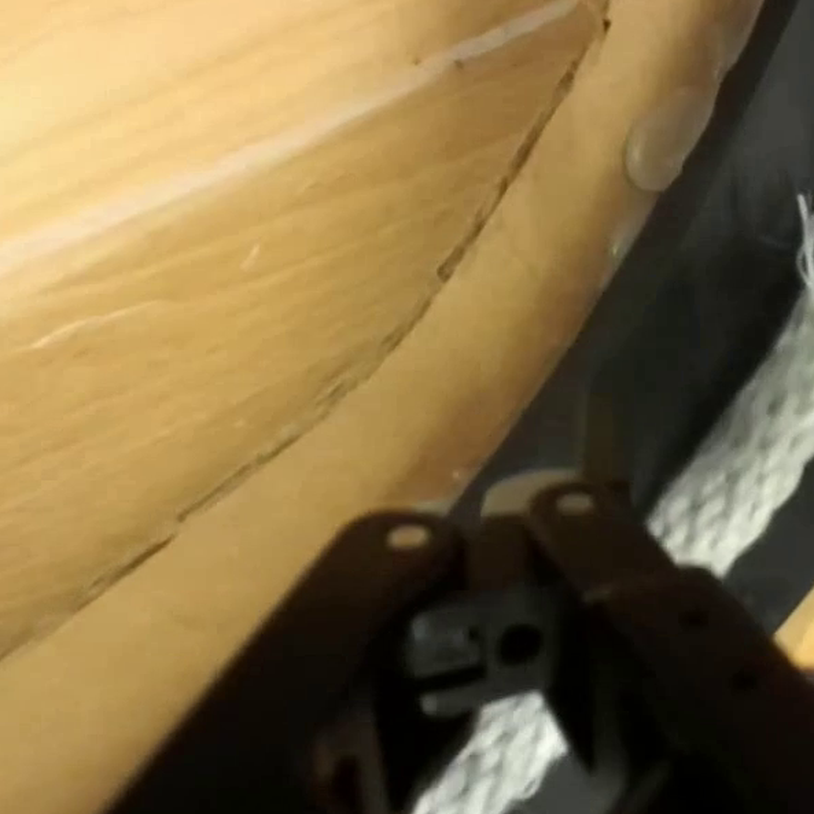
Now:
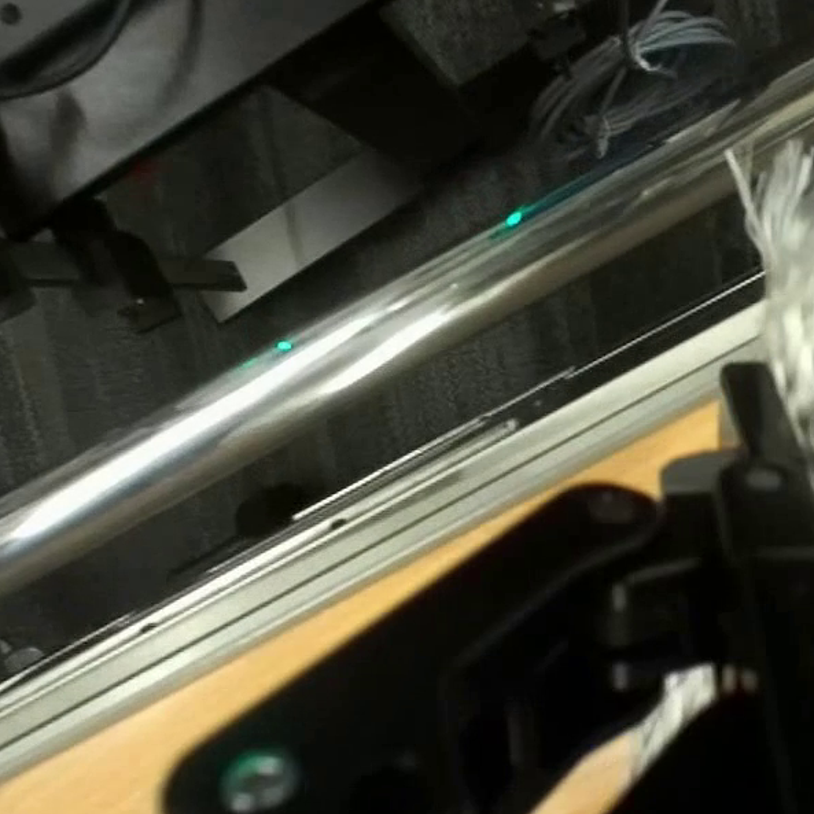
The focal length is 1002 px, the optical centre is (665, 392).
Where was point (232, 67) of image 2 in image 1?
out of view
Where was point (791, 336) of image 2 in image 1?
moved
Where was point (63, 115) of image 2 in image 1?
out of view
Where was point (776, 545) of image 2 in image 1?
on the gripper
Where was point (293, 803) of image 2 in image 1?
on the gripper
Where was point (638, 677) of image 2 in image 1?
on the gripper
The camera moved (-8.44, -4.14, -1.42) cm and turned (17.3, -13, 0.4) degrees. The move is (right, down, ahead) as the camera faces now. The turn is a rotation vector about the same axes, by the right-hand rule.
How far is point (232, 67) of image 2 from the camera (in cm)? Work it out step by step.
Same point in image 1: out of view, so can't triangulate
Estimated depth: about 38.3 cm
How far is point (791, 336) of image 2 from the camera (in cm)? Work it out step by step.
Same point in image 1: it moved, so can't triangulate
Estimated depth: about 16.7 cm
